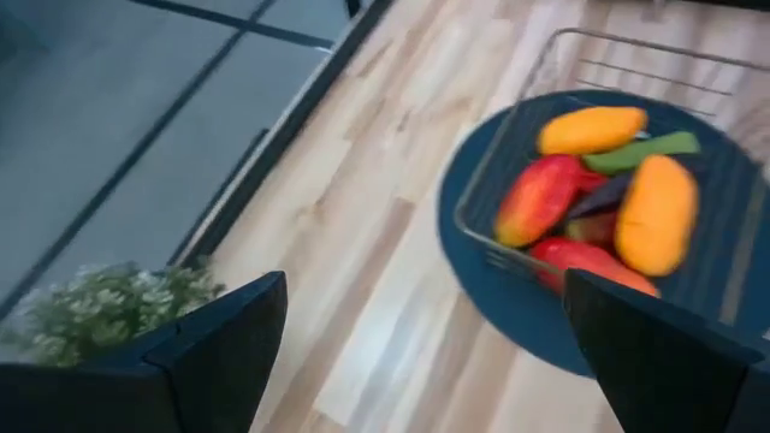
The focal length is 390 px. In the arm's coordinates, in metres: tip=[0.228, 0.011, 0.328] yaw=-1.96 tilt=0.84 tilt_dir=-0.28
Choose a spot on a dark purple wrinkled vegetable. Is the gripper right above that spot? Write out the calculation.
Dark purple wrinkled vegetable: at (603, 200)
Where the gripper would land: (440, 389)
Offset right in the image ≈ 0.190 m
Offset up in the image ≈ 0.185 m
Image right, in the arm's axes = (cos(yaw), sin(yaw)) = (cos(-1.96), sin(-1.96)) = (-0.379, -0.925)
Image up, in the arm's axes = (-sin(yaw), cos(yaw)) = (0.925, -0.379)
Move = offset right × image right + offset up × image up = 0.190 × (-0.379, -0.925) + 0.185 × (0.925, -0.379) = (0.099, -0.246) m
Target = tip + move = (0.228, 0.011) + (0.099, -0.246) = (0.327, -0.235) m
Distance to move = √(0.099² + (-0.246)²) = 0.265 m
Lined up (within 0.02 m)? 0.265 ≥ 0.02, so no
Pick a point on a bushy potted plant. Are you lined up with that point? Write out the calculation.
Bushy potted plant: at (78, 318)
Where the gripper would land: (440, 389)
Offset right in the image ≈ -0.259 m
Offset up in the image ≈ 0.034 m
Image right, in the arm's axes = (cos(yaw), sin(yaw)) = (cos(-1.96), sin(-1.96)) = (-0.379, -0.925)
Image up, in the arm's axes = (-sin(yaw), cos(yaw)) = (0.925, -0.379)
Move = offset right × image right + offset up × image up = -0.259 × (-0.379, -0.925) + 0.034 × (0.925, -0.379) = (0.130, 0.227) m
Target = tip + move = (0.228, 0.011) + (0.130, 0.227) = (0.358, 0.238) m
Distance to move = √(0.130² + 0.227²) = 0.262 m
Lined up (within 0.02 m)? 0.262 ≥ 0.02, so no
